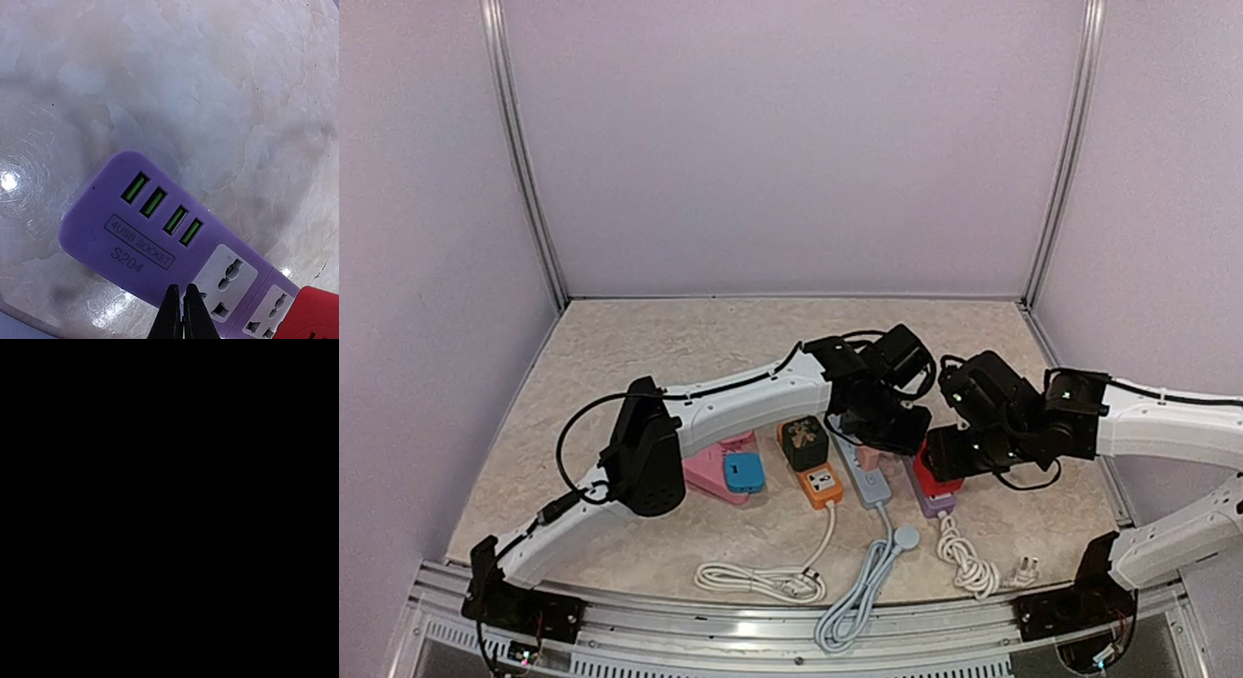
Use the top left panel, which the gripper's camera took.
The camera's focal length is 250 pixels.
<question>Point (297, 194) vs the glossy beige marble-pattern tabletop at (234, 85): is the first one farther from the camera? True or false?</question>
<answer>true</answer>
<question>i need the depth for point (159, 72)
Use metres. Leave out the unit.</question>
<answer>0.13</answer>
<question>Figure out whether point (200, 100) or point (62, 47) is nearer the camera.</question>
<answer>point (62, 47)</answer>
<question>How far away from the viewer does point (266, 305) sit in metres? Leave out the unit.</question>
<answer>0.12</answer>
